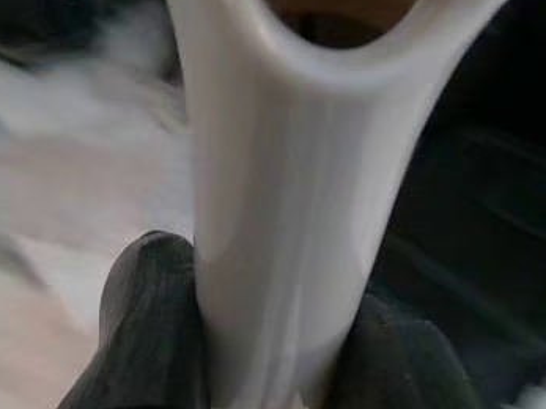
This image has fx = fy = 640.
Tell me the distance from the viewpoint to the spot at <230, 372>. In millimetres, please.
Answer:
82 millimetres.
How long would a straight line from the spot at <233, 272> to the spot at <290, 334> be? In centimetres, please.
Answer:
1.0 centimetres.
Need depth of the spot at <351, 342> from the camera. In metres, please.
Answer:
0.080 metres.
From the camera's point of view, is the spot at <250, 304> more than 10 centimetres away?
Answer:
No.
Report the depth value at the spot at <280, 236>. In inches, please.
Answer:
2.7 inches.
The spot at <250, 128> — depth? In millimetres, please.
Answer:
63 millimetres.
